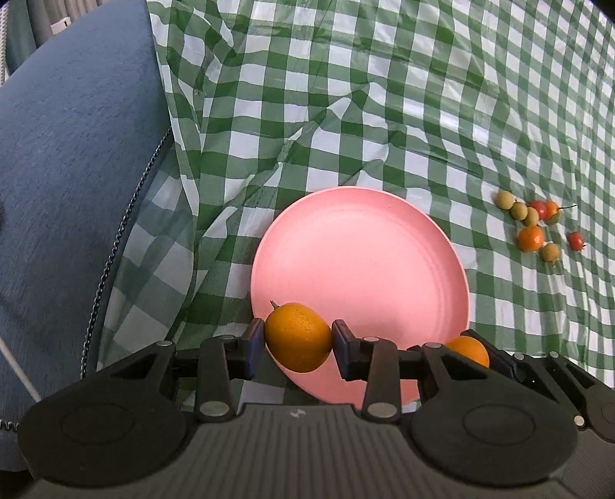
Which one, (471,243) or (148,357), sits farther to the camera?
(471,243)

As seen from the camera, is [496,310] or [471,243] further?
[471,243]

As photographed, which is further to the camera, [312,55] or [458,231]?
[312,55]

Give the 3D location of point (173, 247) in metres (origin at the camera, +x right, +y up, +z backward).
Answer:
(-0.098, 0.006, -0.206)

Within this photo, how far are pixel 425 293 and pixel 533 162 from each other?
0.364m

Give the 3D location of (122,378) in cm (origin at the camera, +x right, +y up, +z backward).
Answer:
(-5.5, -3.8, -6.9)

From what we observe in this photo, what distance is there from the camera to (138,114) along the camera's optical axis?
18.6 cm

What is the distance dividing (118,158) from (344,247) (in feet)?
0.685

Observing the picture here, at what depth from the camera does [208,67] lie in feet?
0.884

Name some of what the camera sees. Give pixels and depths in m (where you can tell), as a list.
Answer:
- blue upholstered sofa cushion (69, 161): 0.132 m
- white cable (25, 380)
- pink plate (361, 269): 0.252 m

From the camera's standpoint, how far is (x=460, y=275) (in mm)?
242

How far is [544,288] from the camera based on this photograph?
27.5cm

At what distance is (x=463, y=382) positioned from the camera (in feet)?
0.211

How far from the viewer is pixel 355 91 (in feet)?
1.080

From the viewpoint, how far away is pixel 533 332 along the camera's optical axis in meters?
0.249

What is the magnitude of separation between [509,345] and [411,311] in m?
0.135

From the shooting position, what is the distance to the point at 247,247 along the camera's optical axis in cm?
24.9

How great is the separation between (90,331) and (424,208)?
34.6 centimetres
